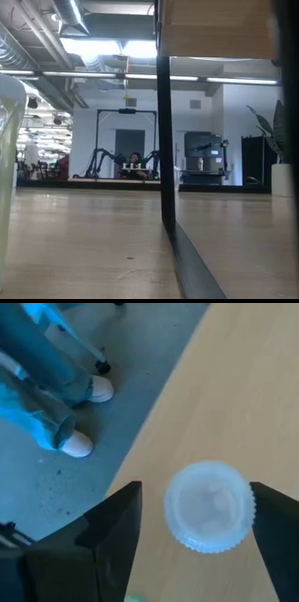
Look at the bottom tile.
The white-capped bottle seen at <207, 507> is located 17 millimeters from the end effector's fingertips.
